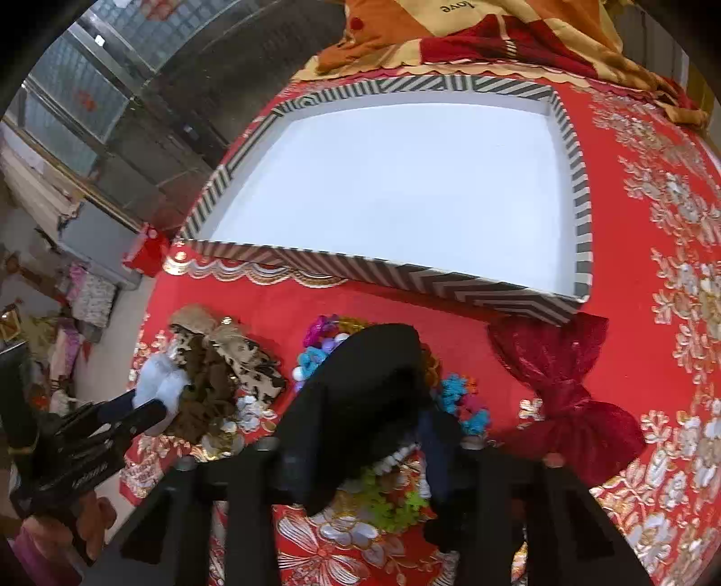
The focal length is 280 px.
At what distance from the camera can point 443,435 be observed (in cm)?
8.4

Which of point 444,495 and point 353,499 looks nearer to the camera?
point 444,495

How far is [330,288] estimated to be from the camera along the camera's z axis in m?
0.186

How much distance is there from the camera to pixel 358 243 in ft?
0.618

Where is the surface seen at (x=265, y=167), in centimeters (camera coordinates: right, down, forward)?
(-11.6, -18.0, 27.7)

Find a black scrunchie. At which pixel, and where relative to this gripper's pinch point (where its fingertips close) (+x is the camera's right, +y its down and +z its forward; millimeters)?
(365, 383), offset (0, -12, -24)

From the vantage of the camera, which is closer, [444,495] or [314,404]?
[444,495]

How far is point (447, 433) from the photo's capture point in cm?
8.5

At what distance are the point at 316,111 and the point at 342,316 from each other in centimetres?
28.9

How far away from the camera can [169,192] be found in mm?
1233

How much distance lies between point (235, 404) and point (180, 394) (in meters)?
0.043

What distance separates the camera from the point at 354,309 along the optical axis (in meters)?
0.175

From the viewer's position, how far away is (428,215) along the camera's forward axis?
0.578 feet

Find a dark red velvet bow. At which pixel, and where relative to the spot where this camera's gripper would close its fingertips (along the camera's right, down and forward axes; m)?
[559, 387], offset (0.092, -0.004, -0.024)

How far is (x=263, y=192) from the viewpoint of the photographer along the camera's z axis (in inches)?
10.04

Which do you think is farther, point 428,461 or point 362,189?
point 362,189

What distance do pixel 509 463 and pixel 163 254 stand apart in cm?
258.4

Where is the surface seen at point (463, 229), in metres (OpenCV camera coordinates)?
(0.064, -0.058, 0.164)

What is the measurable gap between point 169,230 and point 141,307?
708 millimetres
